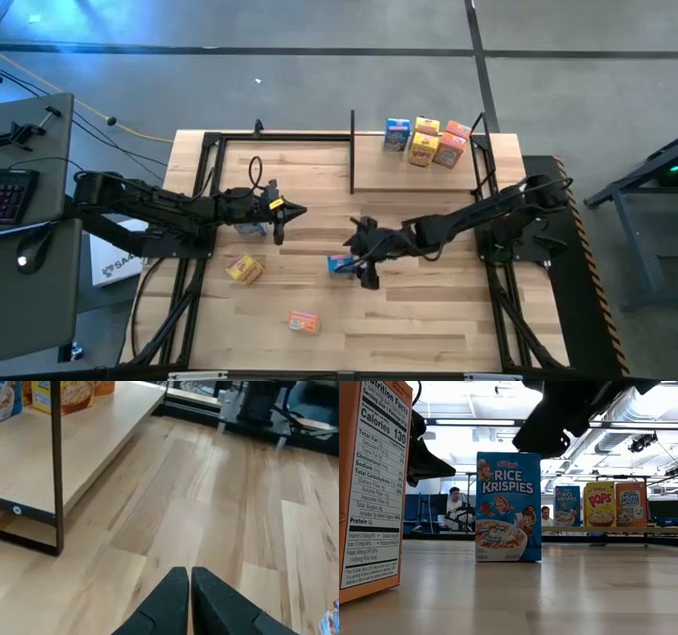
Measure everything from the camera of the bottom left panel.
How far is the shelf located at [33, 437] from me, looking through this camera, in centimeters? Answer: 38.0
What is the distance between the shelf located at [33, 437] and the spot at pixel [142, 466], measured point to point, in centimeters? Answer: 14.0
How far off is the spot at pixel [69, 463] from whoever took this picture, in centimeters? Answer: 34.4
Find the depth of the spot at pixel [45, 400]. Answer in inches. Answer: 16.7
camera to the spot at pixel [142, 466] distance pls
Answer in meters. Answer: 0.457
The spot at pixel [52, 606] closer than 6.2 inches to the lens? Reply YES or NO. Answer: NO.
